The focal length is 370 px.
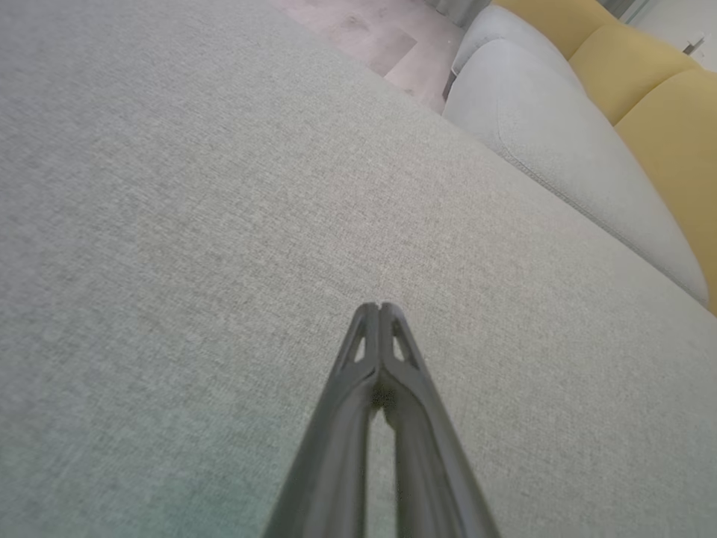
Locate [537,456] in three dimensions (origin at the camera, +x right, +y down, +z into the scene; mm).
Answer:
(86, 91, 166)

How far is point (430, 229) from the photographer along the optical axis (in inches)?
9.07

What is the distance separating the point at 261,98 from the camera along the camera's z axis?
24.0 centimetres

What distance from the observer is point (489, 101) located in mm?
756

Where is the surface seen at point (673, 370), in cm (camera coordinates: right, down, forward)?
(24.3, 7.8, 25.9)

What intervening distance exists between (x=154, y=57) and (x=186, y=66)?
1.7 centimetres

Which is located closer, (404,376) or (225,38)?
(404,376)

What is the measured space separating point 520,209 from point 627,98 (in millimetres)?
1611

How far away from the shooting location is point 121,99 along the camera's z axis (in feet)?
0.618

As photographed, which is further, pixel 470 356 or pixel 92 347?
pixel 470 356

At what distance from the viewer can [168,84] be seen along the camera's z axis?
210 mm

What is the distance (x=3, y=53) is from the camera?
177mm

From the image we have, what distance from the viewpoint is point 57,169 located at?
15.1 centimetres

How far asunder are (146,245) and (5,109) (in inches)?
3.55

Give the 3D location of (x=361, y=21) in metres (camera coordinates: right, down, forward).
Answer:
(0.018, -1.230, 1.834)

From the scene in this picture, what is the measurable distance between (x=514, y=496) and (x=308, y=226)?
15.8 cm

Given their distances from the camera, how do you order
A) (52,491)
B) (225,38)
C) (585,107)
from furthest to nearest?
(585,107), (225,38), (52,491)

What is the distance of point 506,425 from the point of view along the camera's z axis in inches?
6.64

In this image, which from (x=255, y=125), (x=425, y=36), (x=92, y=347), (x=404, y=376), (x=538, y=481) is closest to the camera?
(x=404, y=376)

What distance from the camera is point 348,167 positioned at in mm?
232

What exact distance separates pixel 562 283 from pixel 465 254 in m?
0.091

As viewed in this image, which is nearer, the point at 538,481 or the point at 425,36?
the point at 538,481

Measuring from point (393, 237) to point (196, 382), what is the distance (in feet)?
0.417
